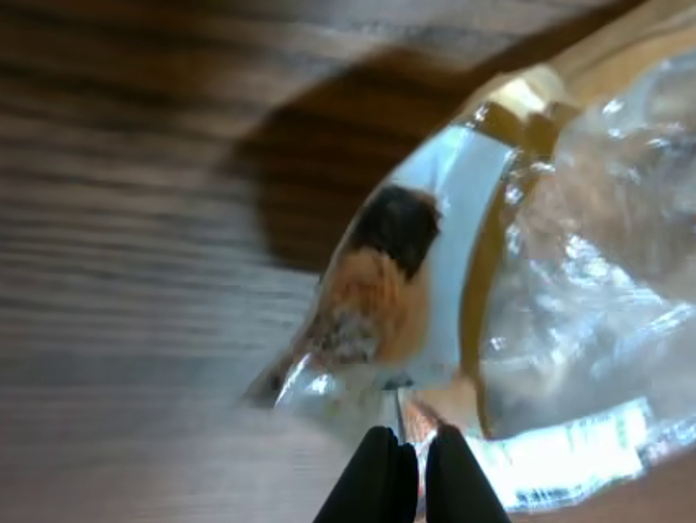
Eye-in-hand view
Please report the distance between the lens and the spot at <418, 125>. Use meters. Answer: 0.102 m.
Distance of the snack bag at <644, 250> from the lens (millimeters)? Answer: 102 mm.
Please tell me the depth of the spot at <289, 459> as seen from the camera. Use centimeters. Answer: 14.6 cm.
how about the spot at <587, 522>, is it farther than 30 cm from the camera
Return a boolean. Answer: False
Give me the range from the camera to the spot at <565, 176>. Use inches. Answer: 3.7 in.
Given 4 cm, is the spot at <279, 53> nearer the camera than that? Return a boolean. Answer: False
